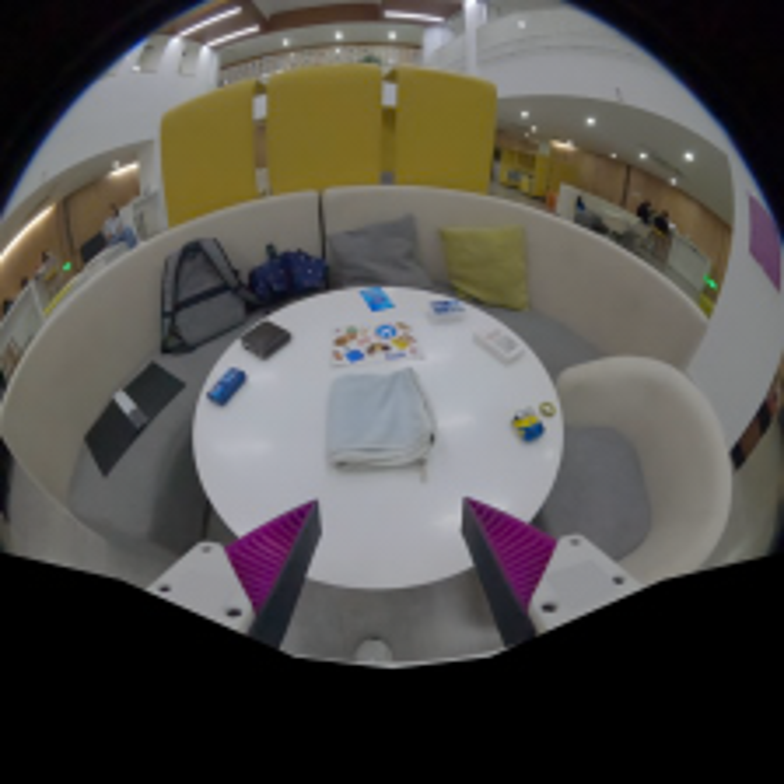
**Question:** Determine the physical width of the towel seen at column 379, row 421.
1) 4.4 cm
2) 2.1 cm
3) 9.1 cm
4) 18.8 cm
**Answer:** 4

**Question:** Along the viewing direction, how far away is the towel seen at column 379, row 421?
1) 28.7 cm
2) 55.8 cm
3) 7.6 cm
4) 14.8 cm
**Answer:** 2

